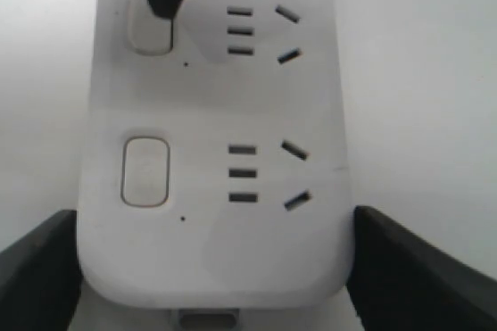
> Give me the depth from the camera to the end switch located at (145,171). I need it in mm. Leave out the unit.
107
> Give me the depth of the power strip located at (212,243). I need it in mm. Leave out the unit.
105
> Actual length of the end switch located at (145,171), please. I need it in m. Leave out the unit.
0.017
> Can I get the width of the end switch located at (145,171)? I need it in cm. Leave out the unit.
1.1
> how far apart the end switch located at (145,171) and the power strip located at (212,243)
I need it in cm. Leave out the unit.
2.4
